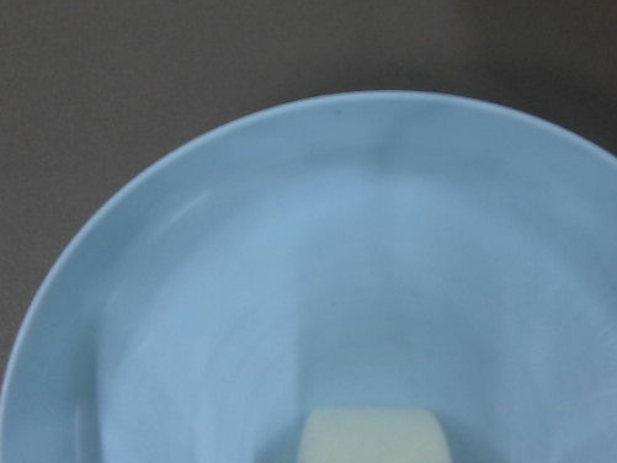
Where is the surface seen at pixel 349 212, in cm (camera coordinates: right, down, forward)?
(1.0, -0.5, 14.6)

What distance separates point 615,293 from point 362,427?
7.2 centimetres

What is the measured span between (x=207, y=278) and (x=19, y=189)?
5.7cm

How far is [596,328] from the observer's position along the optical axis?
144mm

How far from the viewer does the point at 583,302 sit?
0.14 meters

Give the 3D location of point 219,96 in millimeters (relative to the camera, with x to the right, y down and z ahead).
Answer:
(-23, -35, 149)

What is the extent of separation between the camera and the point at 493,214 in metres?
0.14

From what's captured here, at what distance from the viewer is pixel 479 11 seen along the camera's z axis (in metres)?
0.14

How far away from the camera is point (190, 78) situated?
0.489ft

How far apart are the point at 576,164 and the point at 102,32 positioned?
121mm

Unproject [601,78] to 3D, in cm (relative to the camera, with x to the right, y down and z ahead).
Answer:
(7.4, -3.9, 14.1)

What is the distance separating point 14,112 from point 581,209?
0.15 metres

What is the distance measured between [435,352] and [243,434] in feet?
0.18

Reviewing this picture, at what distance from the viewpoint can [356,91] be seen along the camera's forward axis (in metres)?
0.15

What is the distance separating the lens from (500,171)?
0.444ft

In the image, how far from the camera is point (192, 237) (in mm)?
147

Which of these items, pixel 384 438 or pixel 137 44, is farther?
pixel 137 44

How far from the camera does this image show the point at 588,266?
0.14 metres

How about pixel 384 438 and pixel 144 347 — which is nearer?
pixel 384 438

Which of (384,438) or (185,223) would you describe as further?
(185,223)

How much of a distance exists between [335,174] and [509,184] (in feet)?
0.14
